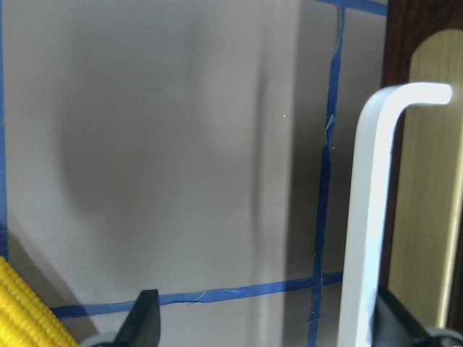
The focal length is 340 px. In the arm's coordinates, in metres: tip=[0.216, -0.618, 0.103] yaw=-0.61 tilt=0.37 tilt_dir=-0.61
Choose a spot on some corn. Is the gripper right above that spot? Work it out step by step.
Corn: pixel (30, 324)
Spot straight below the gripper: (200, 235)
Gap right in the picture ≈ -0.110 m
Gap up in the picture ≈ -0.027 m
Picture right, in the arm's axes = (cos(yaw), sin(yaw)) = (cos(-0.61), sin(-0.61)) = (0.820, -0.573)
Picture up, in the arm's axes = (-sin(yaw), cos(yaw)) = (0.573, 0.820)
Move = gap right × picture right + gap up × picture up = -0.110 × (0.820, -0.573) + (-0.027) × (0.573, 0.820) = (-0.106, 0.041) m
New position = tip + move = (0.216, -0.618) + (-0.106, 0.041) = (0.110, -0.577) m
Distance to move = √((-0.106)² + 0.041²) = 0.114 m
Lined up (within 0.02 m)? 0.114 ≥ 0.02, so no
